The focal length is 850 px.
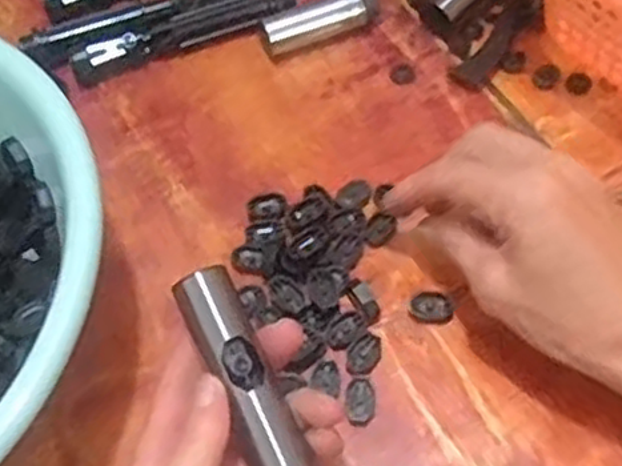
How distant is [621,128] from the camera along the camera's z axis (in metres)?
0.496

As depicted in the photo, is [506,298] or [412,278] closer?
[506,298]

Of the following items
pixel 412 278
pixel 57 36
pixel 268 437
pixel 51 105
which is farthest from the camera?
pixel 57 36

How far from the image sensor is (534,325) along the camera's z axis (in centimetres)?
36.7

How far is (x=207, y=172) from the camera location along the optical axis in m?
0.476

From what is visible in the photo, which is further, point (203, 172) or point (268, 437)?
point (203, 172)

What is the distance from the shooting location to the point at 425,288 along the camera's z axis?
1.431 feet

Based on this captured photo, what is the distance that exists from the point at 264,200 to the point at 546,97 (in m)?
0.179

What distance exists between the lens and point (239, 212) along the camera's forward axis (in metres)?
0.460

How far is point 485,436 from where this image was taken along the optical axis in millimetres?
397

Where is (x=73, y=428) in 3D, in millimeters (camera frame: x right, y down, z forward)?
(-112, 92, 396)

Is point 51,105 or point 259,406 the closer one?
point 259,406

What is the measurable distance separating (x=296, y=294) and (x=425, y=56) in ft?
0.609

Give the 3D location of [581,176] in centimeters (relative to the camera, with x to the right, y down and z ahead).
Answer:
(11.6, -2.4, 37.4)

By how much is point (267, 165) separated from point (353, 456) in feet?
0.566

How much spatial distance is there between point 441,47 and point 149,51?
7.05 inches

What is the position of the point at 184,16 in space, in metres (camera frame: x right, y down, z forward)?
(-0.078, -0.133, 0.517)

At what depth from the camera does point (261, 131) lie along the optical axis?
1.620 feet

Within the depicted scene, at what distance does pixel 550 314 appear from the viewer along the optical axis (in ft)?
1.189

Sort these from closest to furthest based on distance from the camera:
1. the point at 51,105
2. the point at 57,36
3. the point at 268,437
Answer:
the point at 268,437 → the point at 51,105 → the point at 57,36

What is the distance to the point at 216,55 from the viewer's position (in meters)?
0.520

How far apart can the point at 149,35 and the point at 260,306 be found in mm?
194

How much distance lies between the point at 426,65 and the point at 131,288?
22.3 centimetres
